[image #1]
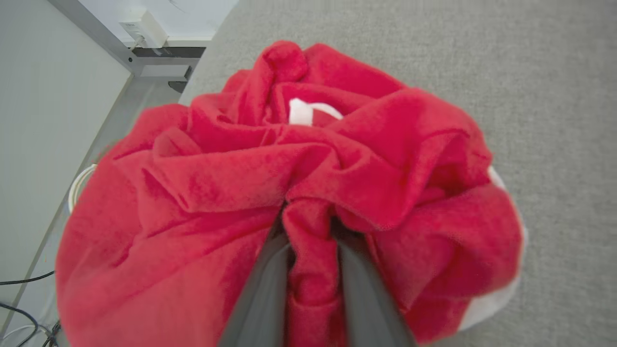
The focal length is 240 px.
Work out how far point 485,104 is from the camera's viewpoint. 4.5 inches
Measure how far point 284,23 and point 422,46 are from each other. 4.8 inches
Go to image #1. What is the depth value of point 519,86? 4.5 inches
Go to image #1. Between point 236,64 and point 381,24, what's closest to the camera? point 381,24
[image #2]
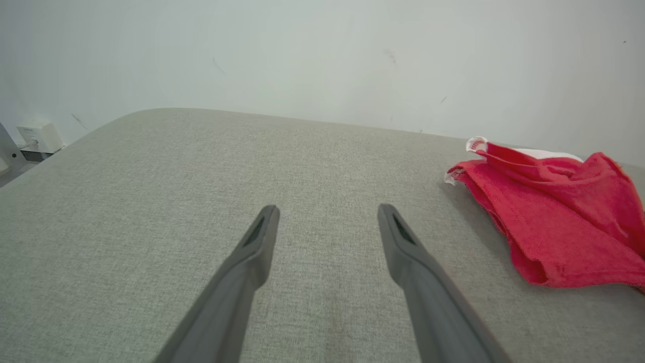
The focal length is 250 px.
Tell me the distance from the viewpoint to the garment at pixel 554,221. 7.0 inches
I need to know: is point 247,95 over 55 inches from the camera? no
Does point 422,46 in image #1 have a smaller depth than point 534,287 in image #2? yes
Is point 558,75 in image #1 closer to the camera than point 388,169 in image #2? yes
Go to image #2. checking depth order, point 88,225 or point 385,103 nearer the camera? point 88,225
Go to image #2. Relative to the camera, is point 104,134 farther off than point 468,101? no
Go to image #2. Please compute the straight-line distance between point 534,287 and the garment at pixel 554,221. 2.1 inches
